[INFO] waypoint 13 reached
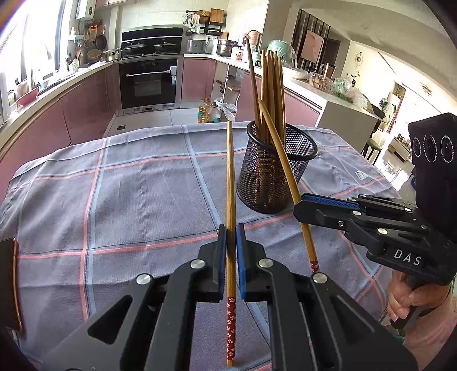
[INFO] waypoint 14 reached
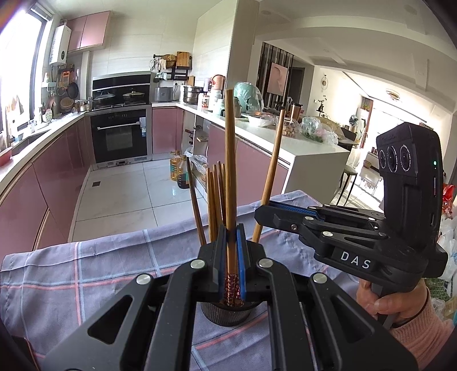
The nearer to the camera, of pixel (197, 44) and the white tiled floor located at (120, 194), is the white tiled floor located at (120, 194).
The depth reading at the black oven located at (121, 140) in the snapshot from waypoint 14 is 1.88 m.
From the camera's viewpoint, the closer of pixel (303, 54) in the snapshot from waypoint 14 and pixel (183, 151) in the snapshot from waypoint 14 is pixel (183, 151) in the snapshot from waypoint 14.
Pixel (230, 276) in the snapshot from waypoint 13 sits 0.11 m from the camera.
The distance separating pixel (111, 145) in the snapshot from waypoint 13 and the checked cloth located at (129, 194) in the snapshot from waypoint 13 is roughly 0.14 m.
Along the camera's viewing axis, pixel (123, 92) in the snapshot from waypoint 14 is 1.80 m out.
